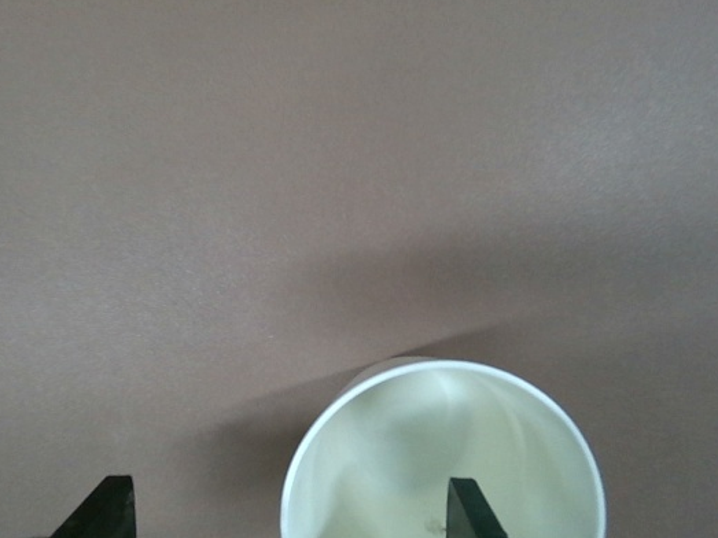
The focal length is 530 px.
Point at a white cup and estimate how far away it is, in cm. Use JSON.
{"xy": [419, 423], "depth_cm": 20.5}
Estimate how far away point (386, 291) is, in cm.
20.7
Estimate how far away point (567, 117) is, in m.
0.201
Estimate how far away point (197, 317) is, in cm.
21.0
